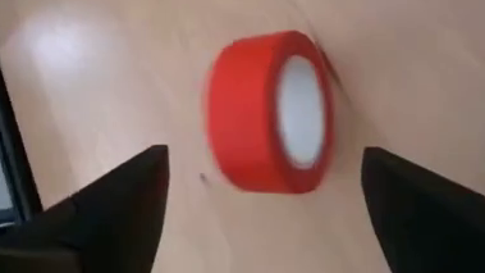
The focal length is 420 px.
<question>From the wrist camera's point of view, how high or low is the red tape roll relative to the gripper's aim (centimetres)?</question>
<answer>1.2 centimeters up</answer>
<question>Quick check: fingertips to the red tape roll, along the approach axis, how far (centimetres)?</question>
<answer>2.6 centimeters</answer>
